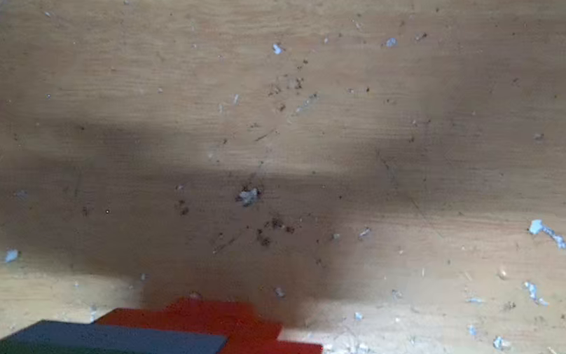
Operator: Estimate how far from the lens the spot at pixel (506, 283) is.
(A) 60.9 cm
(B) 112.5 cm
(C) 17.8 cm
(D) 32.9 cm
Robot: C
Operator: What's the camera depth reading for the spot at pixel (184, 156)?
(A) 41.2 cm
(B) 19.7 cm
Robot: B
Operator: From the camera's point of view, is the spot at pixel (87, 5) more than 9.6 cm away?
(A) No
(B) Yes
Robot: B
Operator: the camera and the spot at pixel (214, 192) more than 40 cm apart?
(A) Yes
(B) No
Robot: B
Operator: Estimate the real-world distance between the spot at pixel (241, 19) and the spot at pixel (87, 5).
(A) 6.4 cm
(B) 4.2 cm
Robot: A
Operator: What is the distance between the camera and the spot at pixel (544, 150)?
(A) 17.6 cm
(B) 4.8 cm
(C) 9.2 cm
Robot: A
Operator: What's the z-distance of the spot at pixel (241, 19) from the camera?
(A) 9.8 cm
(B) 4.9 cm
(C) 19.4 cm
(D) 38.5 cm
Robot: C
